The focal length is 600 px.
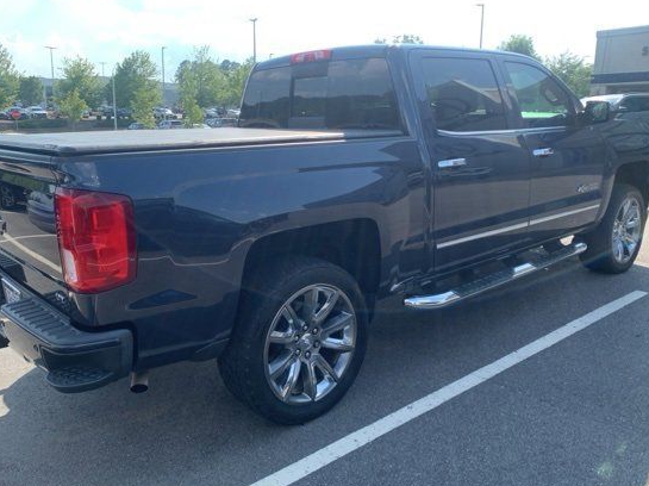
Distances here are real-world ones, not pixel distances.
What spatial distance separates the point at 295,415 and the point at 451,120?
2.11m

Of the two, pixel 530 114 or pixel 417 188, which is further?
pixel 530 114

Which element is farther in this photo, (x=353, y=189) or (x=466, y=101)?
(x=466, y=101)

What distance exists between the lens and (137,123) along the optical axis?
46.3 metres

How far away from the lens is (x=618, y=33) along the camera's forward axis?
38.5 meters

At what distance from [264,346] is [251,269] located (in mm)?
385

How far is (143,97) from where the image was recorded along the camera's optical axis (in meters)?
45.6

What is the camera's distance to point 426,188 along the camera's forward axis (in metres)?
3.61

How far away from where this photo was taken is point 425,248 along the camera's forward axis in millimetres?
3724

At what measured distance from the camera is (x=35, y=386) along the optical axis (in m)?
3.62

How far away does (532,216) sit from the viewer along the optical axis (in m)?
4.61

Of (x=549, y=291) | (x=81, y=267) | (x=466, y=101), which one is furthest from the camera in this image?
(x=549, y=291)

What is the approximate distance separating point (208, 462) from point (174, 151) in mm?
1483

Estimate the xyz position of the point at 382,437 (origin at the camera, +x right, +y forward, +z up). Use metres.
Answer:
(0.30, 3.09, -0.99)

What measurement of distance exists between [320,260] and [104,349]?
123 cm

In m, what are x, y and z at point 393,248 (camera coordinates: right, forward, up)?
(0.40, 3.50, -0.03)

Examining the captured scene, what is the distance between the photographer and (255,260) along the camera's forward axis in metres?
3.04

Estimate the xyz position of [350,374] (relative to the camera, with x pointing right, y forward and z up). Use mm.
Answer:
(147, 3408, -740)

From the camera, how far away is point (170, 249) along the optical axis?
8.32 feet

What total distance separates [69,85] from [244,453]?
59235 millimetres

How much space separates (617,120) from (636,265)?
1.66 metres

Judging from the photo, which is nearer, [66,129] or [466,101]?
[466,101]

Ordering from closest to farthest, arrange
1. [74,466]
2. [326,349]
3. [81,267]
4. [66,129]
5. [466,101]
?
[81,267] < [74,466] < [326,349] < [466,101] < [66,129]
